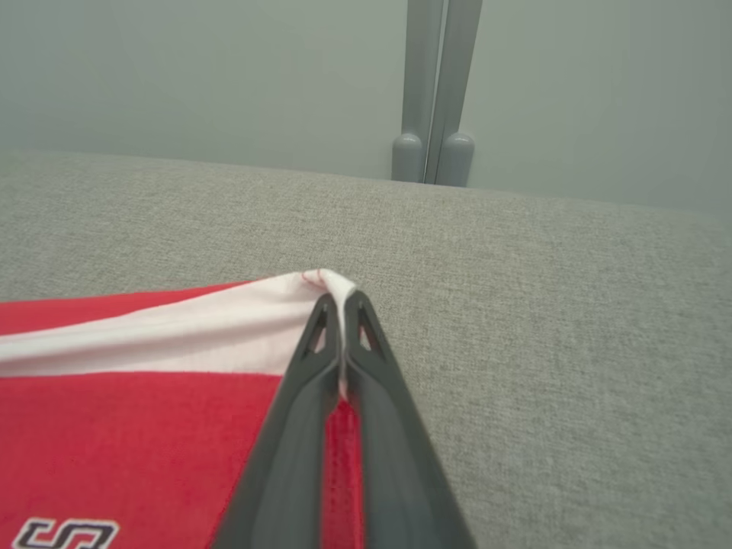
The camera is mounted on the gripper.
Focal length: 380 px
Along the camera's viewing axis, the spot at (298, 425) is 0.065 metres out.
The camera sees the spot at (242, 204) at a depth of 0.221 metres.
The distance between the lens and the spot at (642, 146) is 0.460 metres.
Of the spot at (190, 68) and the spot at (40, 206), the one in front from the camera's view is the spot at (40, 206).
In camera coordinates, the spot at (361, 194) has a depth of 0.232 metres.
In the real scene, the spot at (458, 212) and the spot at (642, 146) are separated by 0.379 metres, point to point.
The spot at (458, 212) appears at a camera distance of 0.220 metres.
